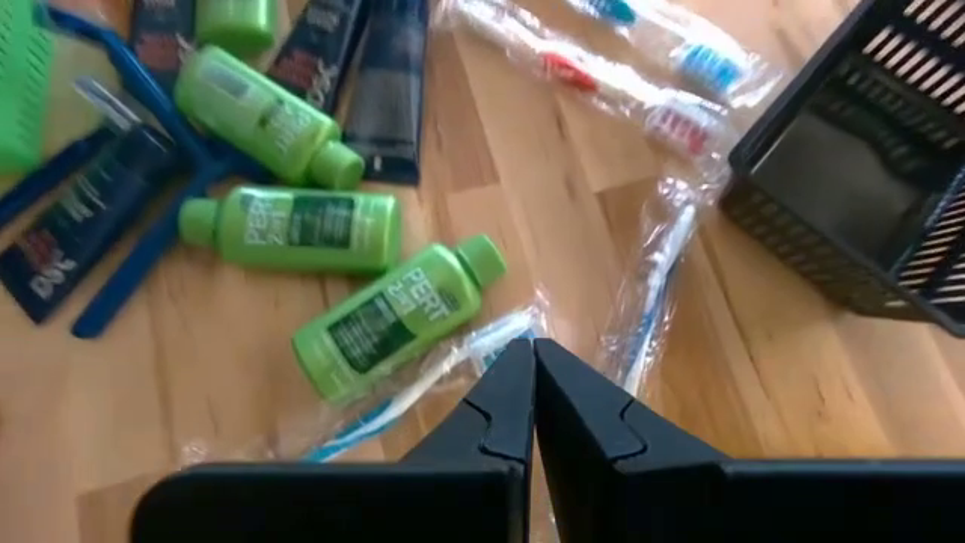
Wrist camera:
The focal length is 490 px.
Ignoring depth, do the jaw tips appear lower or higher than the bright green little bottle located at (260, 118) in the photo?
In the photo, the jaw tips appear lower than the bright green little bottle located at (260, 118).
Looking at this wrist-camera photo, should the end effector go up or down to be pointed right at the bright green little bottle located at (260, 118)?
Shift up.
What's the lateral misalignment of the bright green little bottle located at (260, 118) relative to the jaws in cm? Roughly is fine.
Roughly 12 centimetres to the left.
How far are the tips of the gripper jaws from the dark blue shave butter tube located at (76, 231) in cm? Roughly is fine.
The fingertips are 24 centimetres from the dark blue shave butter tube located at (76, 231).
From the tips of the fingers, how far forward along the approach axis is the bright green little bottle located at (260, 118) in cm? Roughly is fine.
Something like 15 centimetres.
